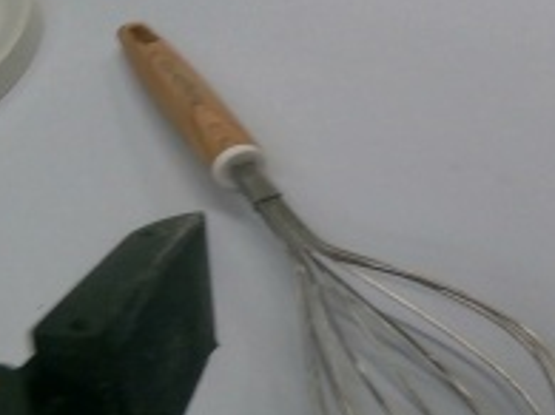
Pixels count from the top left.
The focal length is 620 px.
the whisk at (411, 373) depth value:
176 millimetres.
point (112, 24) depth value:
330 millimetres.
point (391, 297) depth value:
196 millimetres.
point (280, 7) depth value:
328 millimetres.
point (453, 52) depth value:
286 millimetres.
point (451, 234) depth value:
211 millimetres.
